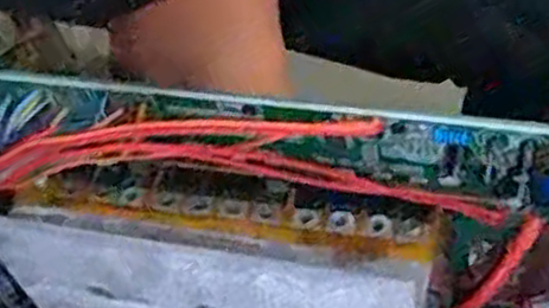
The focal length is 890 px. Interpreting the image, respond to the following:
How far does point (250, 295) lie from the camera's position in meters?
0.28

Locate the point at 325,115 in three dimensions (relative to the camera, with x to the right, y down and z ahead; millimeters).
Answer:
(15, -12, 267)

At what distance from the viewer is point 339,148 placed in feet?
0.91

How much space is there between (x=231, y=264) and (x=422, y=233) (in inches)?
2.34

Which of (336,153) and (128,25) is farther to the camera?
(128,25)

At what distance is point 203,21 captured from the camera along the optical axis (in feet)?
1.04

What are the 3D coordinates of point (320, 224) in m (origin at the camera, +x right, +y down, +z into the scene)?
(0.015, 0.023, 0.285)

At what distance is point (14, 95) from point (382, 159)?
0.415 feet

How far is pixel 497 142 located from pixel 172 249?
4.03 inches

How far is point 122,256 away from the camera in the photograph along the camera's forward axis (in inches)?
11.02

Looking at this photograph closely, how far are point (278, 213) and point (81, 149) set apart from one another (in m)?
0.07

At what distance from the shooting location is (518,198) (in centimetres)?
25.5

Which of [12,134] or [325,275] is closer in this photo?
[325,275]

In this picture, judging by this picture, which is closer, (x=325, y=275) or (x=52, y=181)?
(x=325, y=275)

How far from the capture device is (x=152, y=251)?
0.899 feet

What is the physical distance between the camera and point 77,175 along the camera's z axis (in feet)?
1.03

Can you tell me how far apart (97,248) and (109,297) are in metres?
0.03

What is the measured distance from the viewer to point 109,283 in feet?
1.00

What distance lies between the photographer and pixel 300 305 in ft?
0.90

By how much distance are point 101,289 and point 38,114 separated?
64 mm

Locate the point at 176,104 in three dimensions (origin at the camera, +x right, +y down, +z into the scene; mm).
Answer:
(-31, -16, 285)
